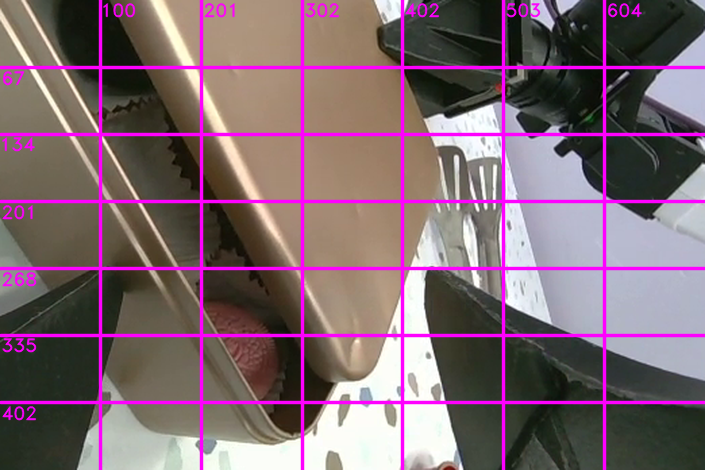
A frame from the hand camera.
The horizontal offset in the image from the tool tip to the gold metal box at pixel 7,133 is 6.9cm to the left.
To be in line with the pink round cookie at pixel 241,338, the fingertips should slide 1.0cm to the left.
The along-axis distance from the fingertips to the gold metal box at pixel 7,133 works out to 2.4cm.
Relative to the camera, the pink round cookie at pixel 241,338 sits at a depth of 16.9cm.
